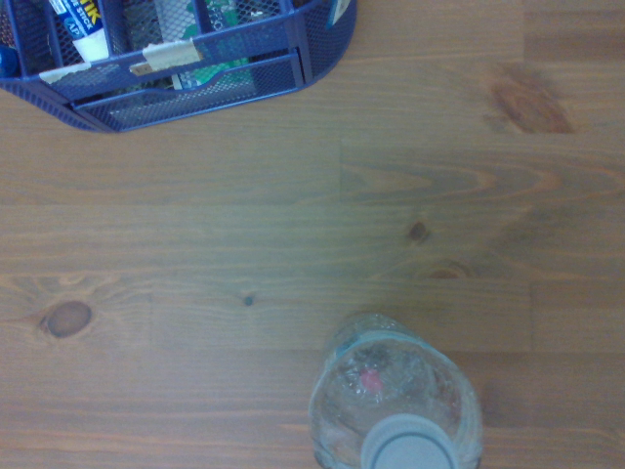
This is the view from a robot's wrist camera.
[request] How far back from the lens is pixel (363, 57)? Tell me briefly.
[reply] Pixel (363, 57) appears at a camera distance of 41.1 cm.
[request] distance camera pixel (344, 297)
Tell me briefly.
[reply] Seen from the camera, pixel (344, 297) lies at a depth of 40.3 cm.
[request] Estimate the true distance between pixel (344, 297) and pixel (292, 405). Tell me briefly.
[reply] A straight line from pixel (344, 297) to pixel (292, 405) would be 8.1 cm long.
